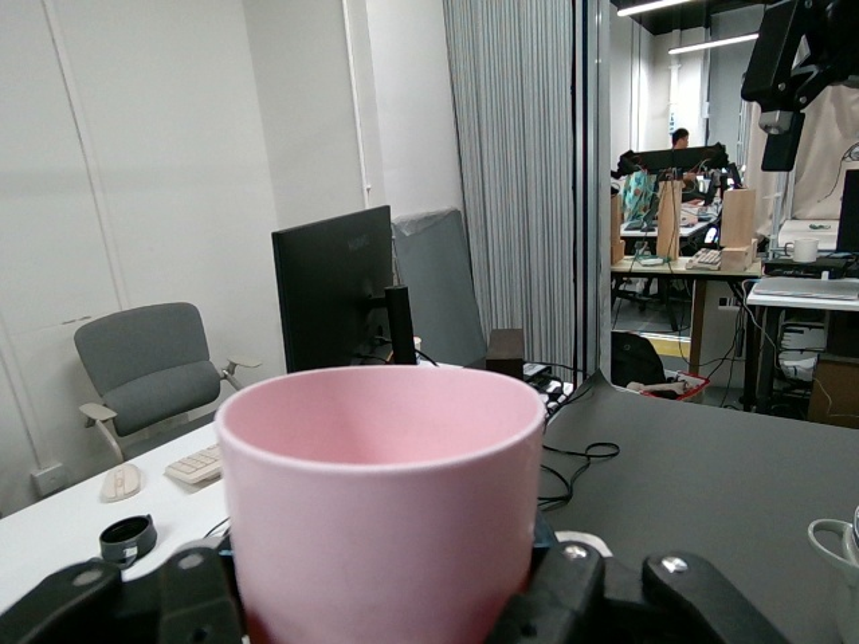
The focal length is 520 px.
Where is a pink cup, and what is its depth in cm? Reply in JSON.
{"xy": [379, 503], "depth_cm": 8.4}
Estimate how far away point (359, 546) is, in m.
0.085
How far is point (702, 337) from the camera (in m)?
2.733
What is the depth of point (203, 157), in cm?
227.7
